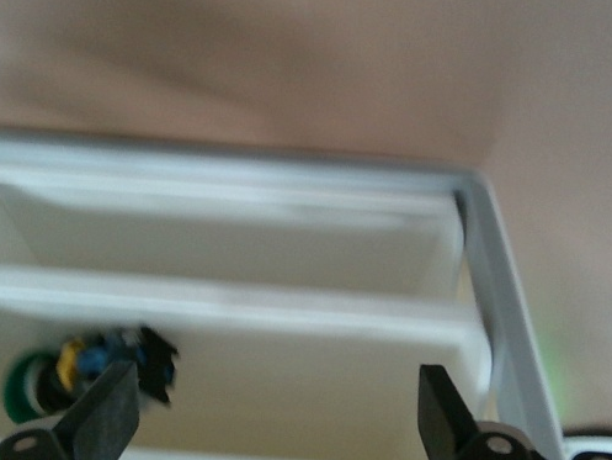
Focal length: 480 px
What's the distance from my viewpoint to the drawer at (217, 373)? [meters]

About 0.241 meters.

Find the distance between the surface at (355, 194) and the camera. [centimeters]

About 24.7 centimeters.

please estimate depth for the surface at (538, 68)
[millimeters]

About 200 millimeters.

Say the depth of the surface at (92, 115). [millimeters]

About 240 millimeters.

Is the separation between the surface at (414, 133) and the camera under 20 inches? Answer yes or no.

Yes.

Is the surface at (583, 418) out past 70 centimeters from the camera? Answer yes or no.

No.

